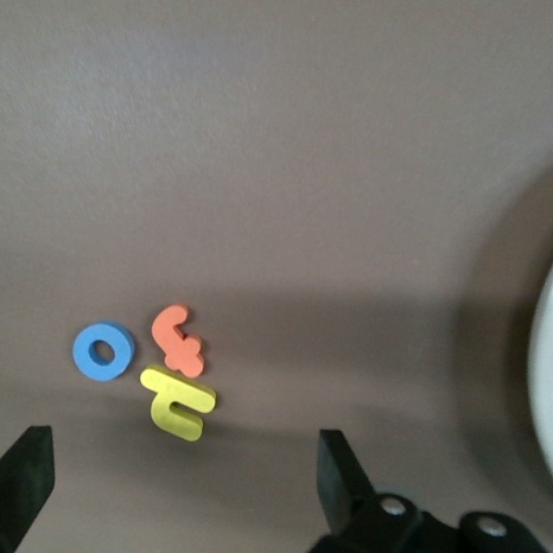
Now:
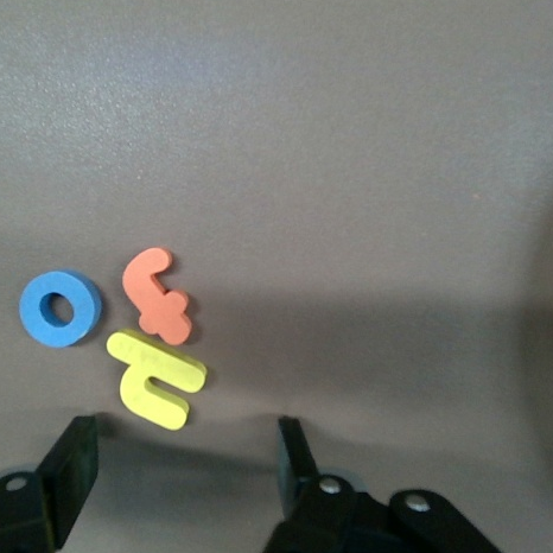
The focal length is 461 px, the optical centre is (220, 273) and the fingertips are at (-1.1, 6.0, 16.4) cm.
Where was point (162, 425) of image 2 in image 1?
[183, 438]
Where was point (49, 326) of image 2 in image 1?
[96, 365]
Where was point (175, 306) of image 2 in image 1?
[191, 349]
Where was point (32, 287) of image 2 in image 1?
[82, 336]
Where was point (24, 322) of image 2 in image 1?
[76, 362]
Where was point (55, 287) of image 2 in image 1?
[99, 336]
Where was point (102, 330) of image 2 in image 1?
[136, 366]
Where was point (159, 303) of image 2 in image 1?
[180, 346]
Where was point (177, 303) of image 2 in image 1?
[193, 346]
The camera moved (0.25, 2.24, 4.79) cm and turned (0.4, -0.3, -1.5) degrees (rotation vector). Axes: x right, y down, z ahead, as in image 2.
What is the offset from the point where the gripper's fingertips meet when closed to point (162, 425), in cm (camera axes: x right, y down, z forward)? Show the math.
Same point in image 1: (183, 438)
Lens distortion: small
Corrected for the turn = (183, 438) rotated by (-0.4, 0.3, 1.5) degrees = (181, 441)
Parallax in x = 181 - 162 = 19 px
Pixels from centre = 181 - 220 = -39 px
Depth = (focal length * move right - pixels from centre * move ahead) / parallax = (461 * 0.25 - (-39) * 4.79) / 19 = (115.25 - (-186.81)) / 19 = 302.06 / 19 = 15.9 cm
Right of the camera = (x - centre x) * depth / focal length = (162 - 220) * 15.9 / 461 = -2.0 cm
Down from the camera = (y - centre y) * depth / focal length = (425 - 273) * 15.9 / 461 = 5.2 cm
From the fingertips = (right, down, depth) - fingertips = (-2.0, 5.2, 15.9) - (-1.1, 6.0, 16.4) = (-0.9, -0.8, -0.5) cm
Is that point where the fingertips would close? yes
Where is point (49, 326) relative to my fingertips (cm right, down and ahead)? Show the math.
Same point in image 1: (96, 365)
Lens distortion: small
Corrected for the turn = (96, 365) rotated by (-0.4, 0.3, 1.5) degrees = (96, 365)
Parallax in x = 96 - 49 = 47 px
Pixels from centre = 96 - 220 = -124 px
Depth = (focal length * move right - pixels from centre * move ahead) / parallax = (461 * 0.25 - (-124) * 4.79) / 47 = (115.25 - (-593.96)) / 47 = 709.21 / 47 = 15.1 cm
Right of the camera = (x - centre x) * depth / focal length = (49 - 220) * 15.1 / 461 = -5.6 cm
Down from the camera = (y - centre y) * depth / focal length = (326 - 273) * 15.1 / 461 = 1.7 cm
From the fingertips = (right, down, depth) - fingertips = (-5.6, 1.7, 15.1) - (-1.1, 6.0, 16.4) = (-4.5, -4.3, -1.3) cm
Is that point where the fingertips would close? no
